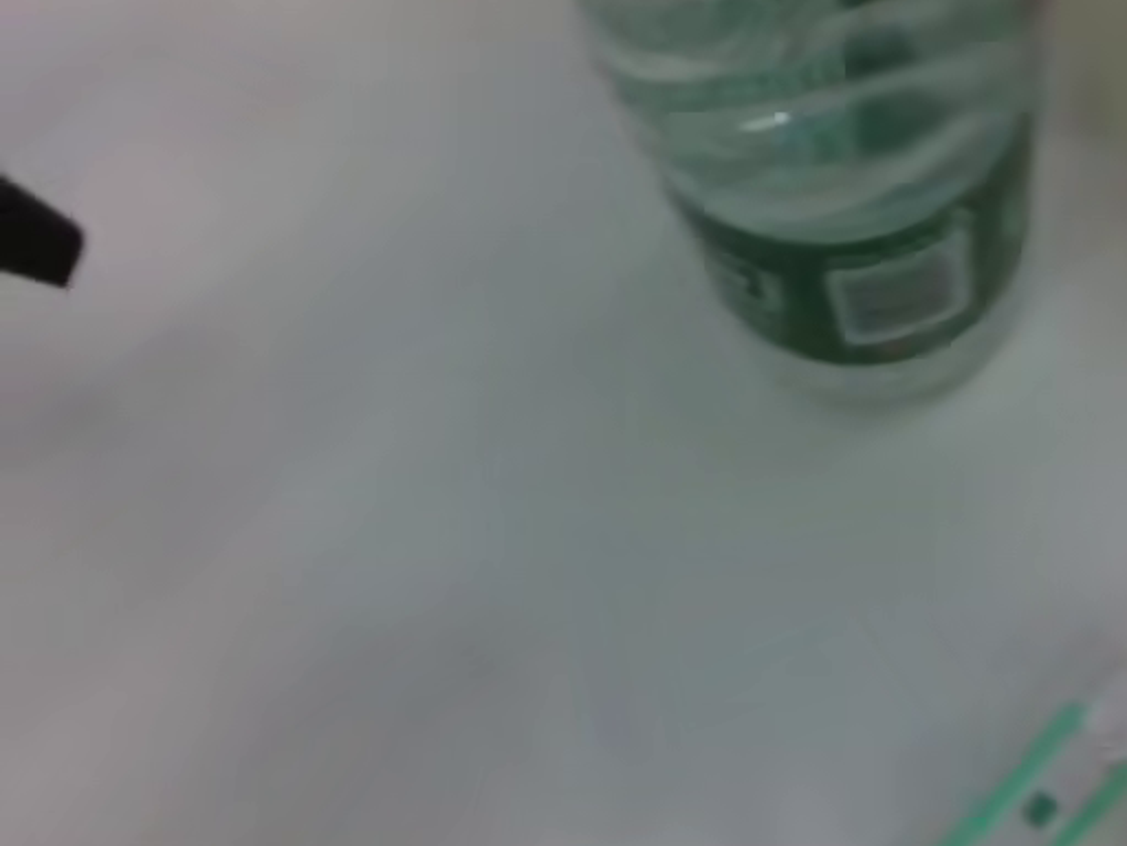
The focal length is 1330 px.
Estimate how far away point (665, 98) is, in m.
0.160
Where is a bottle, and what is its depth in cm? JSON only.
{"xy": [850, 144], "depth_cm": 16.2}
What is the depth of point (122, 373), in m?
0.287
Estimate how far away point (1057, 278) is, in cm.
25.7
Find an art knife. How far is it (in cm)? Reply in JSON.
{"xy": [1000, 838], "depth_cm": 22.9}
